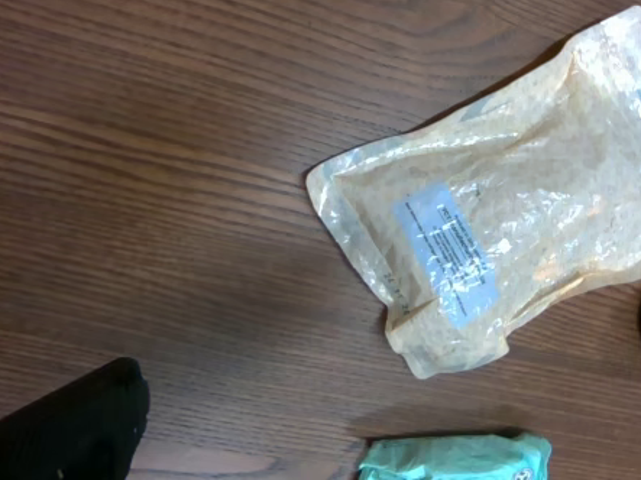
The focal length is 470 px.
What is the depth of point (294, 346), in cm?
27.0
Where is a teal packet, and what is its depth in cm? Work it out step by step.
Pixel: (486, 457)
Edges: (365, 456), (549, 456)
Apparent size = 549 − 365 = 184 px
Real size ≈ 11.3 cm
Depth = focal length × real size ÷ apparent size = 470 × 11.3 ÷ 184 = 28.9 cm
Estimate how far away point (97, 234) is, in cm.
24.4
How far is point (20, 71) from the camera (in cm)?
23.2
